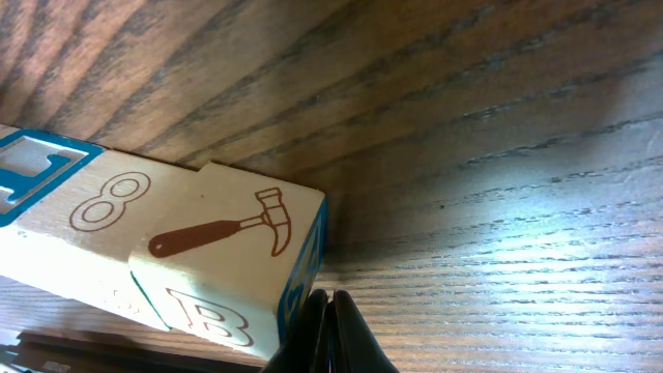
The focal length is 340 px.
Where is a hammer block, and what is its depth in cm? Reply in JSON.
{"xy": [226, 258], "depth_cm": 6.4}
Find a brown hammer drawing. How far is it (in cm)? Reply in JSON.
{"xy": [169, 244], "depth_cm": 6.6}
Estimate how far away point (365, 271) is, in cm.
9.4
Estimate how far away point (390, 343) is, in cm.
11.9
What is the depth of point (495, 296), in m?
0.085
